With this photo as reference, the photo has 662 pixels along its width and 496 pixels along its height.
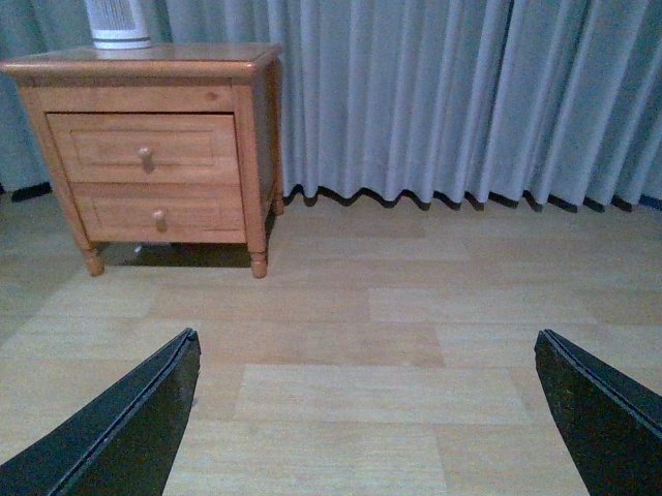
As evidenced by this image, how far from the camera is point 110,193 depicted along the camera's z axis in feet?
3.008

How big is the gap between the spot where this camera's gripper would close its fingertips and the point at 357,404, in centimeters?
68.0

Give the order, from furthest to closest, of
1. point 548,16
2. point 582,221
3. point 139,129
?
point 582,221 → point 548,16 → point 139,129

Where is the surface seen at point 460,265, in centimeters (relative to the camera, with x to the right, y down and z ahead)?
(35.2, 3.3, 111.9)

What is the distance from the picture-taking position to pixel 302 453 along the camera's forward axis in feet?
2.134

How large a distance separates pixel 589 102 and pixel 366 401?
105.4 centimetres

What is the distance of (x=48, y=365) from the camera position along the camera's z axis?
31.16 inches

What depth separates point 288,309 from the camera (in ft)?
3.146

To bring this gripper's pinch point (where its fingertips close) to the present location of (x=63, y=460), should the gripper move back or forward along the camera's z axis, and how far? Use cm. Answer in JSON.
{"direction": "back", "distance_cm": 3.9}

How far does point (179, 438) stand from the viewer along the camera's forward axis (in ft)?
0.298

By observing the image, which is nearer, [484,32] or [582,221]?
[484,32]

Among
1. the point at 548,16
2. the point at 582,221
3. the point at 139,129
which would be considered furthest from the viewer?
the point at 582,221

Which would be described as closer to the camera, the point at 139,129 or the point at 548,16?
the point at 139,129

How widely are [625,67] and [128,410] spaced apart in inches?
54.93

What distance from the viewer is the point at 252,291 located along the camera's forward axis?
1014 mm

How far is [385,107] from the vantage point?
1.207m

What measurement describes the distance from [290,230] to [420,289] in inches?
17.81

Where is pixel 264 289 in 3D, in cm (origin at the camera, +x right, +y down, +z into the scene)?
(-16.6, 9.2, 102.3)

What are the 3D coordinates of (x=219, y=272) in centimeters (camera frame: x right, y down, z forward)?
(-29.2, 5.1, 107.7)

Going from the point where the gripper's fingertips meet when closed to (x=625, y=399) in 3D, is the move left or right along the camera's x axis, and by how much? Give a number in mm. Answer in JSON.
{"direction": "right", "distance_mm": 46}

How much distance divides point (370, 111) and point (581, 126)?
0.625 meters

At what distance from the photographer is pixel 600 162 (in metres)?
1.294

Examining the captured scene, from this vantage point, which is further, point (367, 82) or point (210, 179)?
point (367, 82)

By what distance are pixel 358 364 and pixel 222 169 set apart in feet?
1.634

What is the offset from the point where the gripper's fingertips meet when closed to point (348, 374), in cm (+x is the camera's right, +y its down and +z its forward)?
(2.4, 21.2, 69.2)

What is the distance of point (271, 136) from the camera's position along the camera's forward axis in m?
1.143

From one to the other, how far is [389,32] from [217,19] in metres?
0.459
